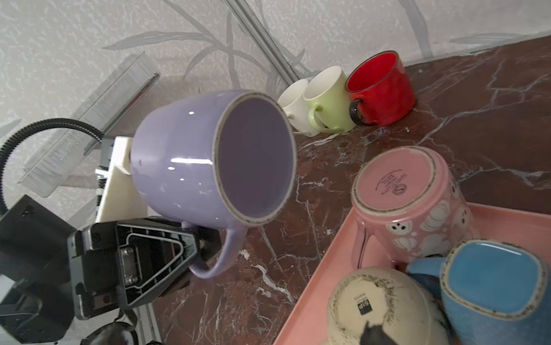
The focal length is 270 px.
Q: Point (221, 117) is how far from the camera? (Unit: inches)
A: 5.5
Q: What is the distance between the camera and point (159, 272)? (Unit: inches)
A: 7.6
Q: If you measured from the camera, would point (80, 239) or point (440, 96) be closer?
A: point (80, 239)
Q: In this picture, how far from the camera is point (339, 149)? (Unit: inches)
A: 22.0
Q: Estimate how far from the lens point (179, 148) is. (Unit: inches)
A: 5.7
